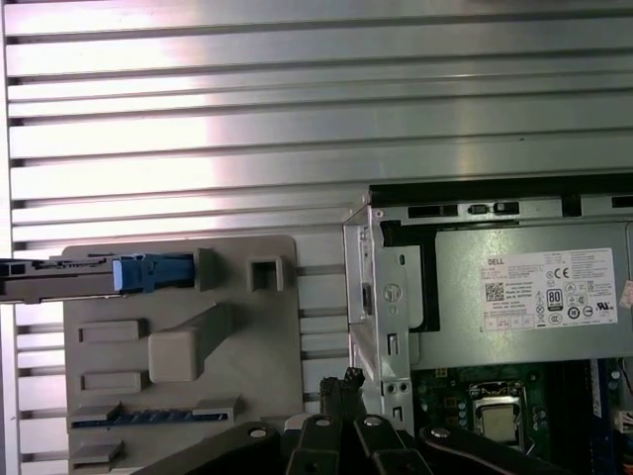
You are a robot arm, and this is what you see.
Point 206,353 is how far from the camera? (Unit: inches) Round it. The camera is separated from point 206,353 by 10 inches.
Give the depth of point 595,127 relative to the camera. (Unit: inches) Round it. From the look of it, point 595,127 is 15 inches from the camera.
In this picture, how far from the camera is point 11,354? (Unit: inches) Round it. Relative to the camera, point 11,354 sits at a depth of 14 inches.
